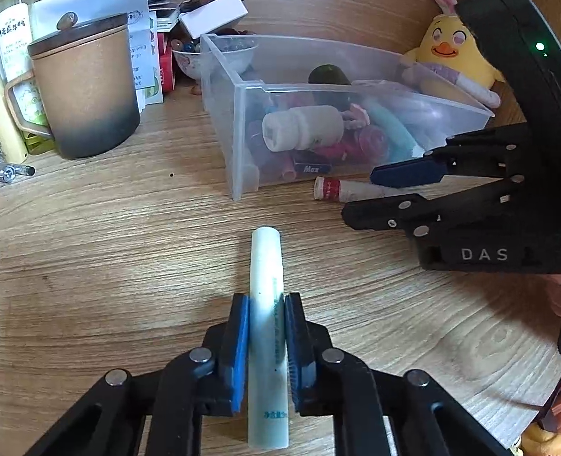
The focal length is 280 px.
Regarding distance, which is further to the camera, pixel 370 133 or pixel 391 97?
pixel 370 133

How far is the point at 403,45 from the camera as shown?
383 mm

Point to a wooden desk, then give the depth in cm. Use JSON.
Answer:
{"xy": [88, 257], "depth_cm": 13.3}

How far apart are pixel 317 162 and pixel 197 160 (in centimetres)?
9.0

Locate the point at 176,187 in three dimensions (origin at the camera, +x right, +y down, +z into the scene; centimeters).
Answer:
(-7.0, -2.8, 17.8)

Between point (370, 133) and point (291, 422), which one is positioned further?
point (370, 133)

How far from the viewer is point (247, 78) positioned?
270 millimetres

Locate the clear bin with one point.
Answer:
(250, 90)

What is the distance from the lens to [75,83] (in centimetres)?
13.9

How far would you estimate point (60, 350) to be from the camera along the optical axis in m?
0.095

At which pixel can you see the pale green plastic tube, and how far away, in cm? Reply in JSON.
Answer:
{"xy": [266, 302], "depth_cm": 11.6}

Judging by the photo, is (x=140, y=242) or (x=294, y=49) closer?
(x=140, y=242)

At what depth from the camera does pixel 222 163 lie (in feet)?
0.653

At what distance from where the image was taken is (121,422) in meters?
0.049

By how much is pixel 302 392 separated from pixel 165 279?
0.310ft

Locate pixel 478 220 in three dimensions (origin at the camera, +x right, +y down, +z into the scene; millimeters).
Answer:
(81, -3, 93)

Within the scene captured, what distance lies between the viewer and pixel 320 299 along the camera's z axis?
13.6 cm

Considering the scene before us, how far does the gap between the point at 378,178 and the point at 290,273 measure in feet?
0.328

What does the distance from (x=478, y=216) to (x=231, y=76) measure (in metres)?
0.133

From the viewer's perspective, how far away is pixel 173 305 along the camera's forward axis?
12.4 cm

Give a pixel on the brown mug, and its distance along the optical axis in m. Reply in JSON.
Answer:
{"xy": [88, 85], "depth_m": 0.147}
